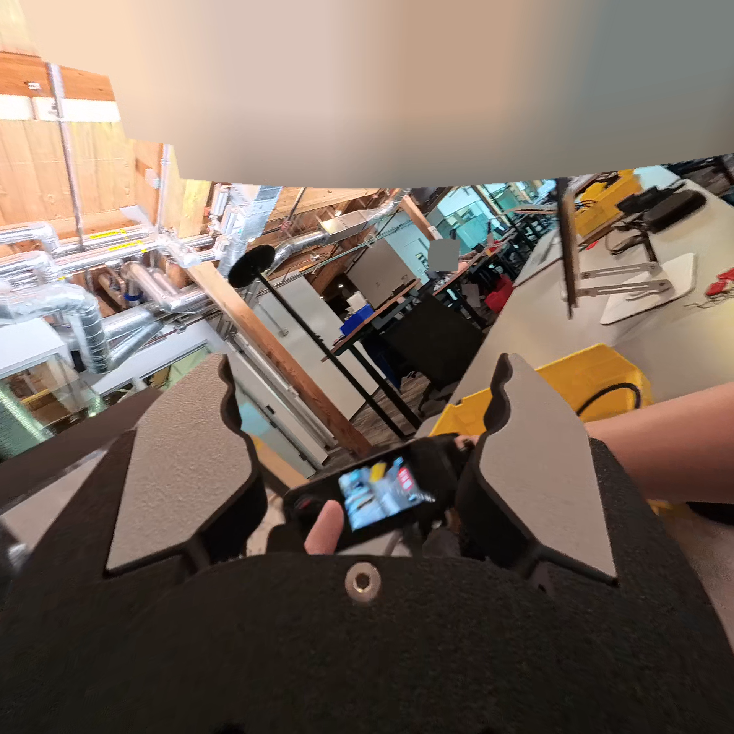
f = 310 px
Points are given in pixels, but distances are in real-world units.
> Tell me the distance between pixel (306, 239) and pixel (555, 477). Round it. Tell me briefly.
Around 5.06 m, point to point.
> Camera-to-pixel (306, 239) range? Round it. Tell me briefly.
Around 4.64 m.
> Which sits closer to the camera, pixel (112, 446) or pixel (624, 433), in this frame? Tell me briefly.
Pixel (112, 446) is closer to the camera.
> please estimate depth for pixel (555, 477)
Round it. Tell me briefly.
I'd estimate 0.07 m.
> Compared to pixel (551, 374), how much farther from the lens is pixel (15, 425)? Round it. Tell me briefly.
It's 2.96 m deeper.
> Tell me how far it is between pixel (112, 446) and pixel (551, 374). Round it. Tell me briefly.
About 0.52 m.
